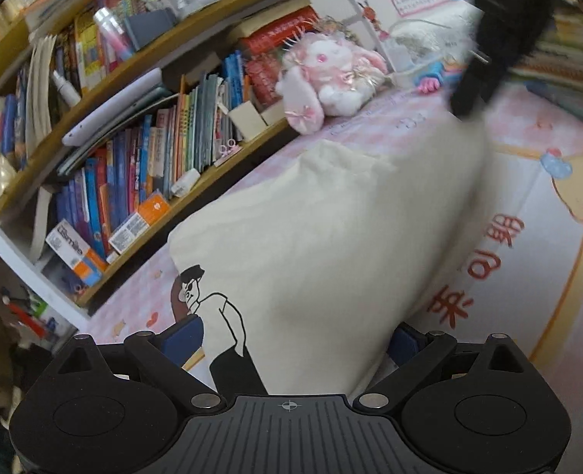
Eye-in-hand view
Input: How far apart, point to point, are the bookshelf at <156, 144> and the plush rabbit at <328, 79>?
A. 202 millimeters B. 362 millimeters
Output: B. 362 millimeters
Input: dist the surface at <226, 145> to the surface at <319, 128>?
A. 634 millimeters B. 359 millimeters C. 203 millimeters D. 115 millimeters
Output: C. 203 millimeters
Input: What is the range offset of the plush rabbit at <328, 79> behind the surface at <444, 277>?
A. 77 millimeters B. 149 millimeters C. 40 millimeters D. 287 millimeters
Output: D. 287 millimeters
Input: What's the depth of the surface at <63, 272> in this frame?
A. 507 millimeters B. 924 millimeters
Output: A. 507 millimeters
Input: If you measured from the camera, how much farther would the surface at <109, 85> be than the surface at <344, 467>?
A. 511 millimeters B. 348 millimeters C. 237 millimeters
Output: B. 348 millimeters
Input: In three-dimensional space, how far apart are the surface at <418, 30> and the surface at <344, 467>?
A. 959 millimeters B. 609 millimeters
Output: B. 609 millimeters
Input: Depth-wise, the surface at <418, 30> or the bookshelf at <156, 144>: which comes first?
A. the bookshelf at <156, 144> B. the surface at <418, 30>
Output: B. the surface at <418, 30>
